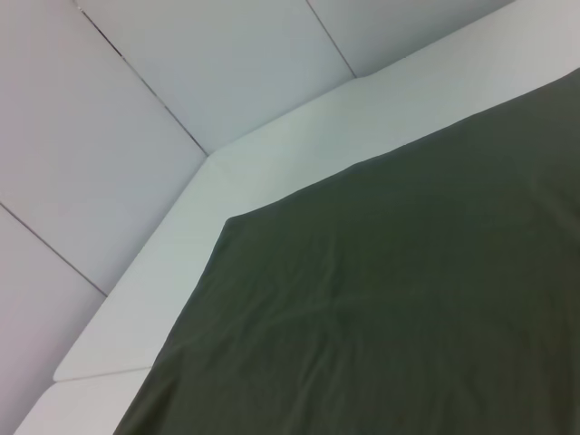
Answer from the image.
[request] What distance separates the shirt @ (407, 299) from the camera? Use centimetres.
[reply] The shirt @ (407, 299) sits about 46.3 cm away.
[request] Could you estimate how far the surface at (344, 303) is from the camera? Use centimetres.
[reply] 51.2 cm.
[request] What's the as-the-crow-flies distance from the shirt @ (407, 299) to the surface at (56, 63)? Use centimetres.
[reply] About 78.7 cm.
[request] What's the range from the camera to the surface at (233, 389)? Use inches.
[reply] Roughly 20.5 in from the viewpoint.
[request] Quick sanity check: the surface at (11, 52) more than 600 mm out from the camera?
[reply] Yes.
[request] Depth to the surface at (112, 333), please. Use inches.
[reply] The depth is 31.6 in.
